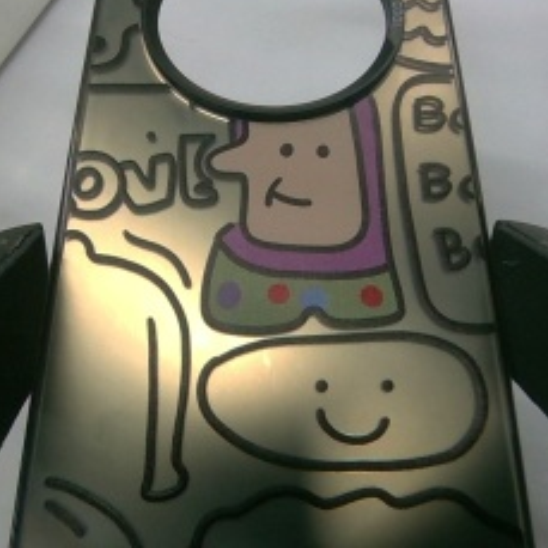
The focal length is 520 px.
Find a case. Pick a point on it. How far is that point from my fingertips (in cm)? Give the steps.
Where the fingertips would meet: pixel (269, 300), depth ≈ 11.2 cm
Case: pixel (285, 333), depth ≈ 7.4 cm
Forward = object depth − fingertip depth = 7.4 − 11.2 = -3.8 cm
Right of the fingertips ≈ -0.1 cm
Down from the fingertips ≈ 0.2 cm
Total distance = √(forward² + right² + down²) = √((-3.8)² + (-0.1)² + 0.2²) = 3.8 cm
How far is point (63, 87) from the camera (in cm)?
27.5
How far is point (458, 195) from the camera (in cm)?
8.1
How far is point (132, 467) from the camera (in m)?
0.077
